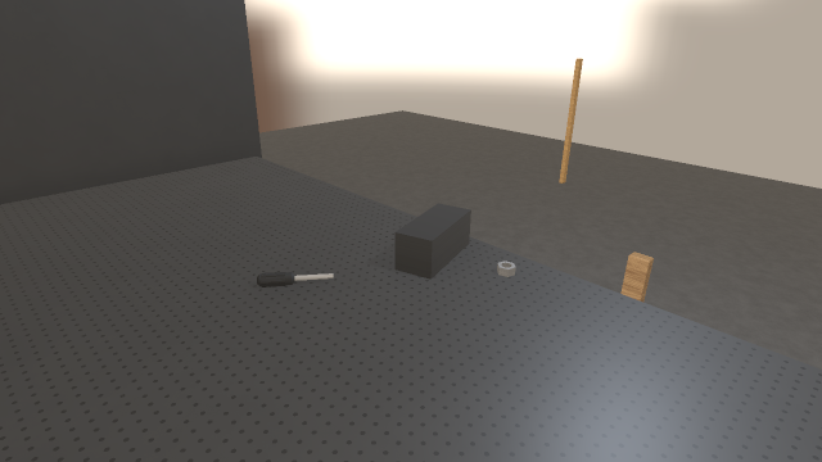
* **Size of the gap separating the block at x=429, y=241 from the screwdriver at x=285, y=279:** 7.4 cm
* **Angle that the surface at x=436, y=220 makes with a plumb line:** 90 degrees
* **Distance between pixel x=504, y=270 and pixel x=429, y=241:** 9.6 cm
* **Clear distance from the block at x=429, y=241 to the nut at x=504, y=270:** 5.8 cm
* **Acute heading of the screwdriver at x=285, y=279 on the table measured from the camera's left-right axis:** 9 degrees
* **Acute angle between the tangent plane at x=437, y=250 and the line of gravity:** 0 degrees
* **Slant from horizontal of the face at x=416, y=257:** 90 degrees
